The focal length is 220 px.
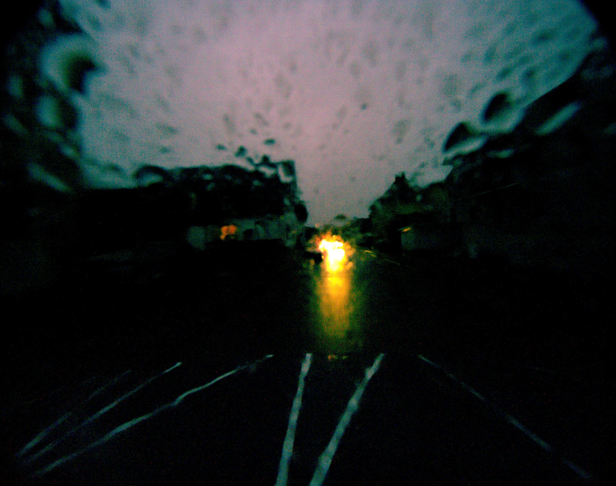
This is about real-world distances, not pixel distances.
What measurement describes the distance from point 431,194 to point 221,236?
31.4 metres

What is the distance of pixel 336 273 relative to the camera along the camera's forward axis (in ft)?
37.8

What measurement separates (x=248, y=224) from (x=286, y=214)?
3699mm

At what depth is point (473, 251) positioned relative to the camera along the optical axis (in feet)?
41.8

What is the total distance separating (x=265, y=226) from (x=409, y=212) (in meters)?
25.8

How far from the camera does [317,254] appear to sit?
18.9m

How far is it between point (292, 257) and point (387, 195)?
21099 millimetres

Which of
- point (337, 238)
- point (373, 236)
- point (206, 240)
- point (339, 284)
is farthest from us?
point (337, 238)

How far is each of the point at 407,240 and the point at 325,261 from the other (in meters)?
6.67

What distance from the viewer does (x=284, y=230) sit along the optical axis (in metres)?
19.1

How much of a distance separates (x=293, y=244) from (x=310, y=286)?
16.1 m

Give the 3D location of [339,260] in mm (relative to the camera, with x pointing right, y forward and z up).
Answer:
(2614, 19045, -1337)

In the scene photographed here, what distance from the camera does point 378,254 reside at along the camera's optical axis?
82.0 feet

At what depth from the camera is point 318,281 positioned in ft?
30.8

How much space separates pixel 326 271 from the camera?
12.5 meters

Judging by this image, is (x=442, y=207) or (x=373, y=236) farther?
(x=373, y=236)

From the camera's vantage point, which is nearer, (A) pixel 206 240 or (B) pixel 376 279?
(B) pixel 376 279

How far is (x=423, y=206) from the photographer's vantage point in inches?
1327

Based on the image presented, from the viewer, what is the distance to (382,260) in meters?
18.2

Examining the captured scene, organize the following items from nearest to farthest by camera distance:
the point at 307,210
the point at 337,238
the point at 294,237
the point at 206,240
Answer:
the point at 206,240 → the point at 294,237 → the point at 307,210 → the point at 337,238

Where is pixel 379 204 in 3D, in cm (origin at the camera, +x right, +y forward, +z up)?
(1151, 3546, 674)

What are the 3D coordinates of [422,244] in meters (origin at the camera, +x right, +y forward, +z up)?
(7.97, 15.18, 0.10)

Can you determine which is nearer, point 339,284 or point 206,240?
point 339,284
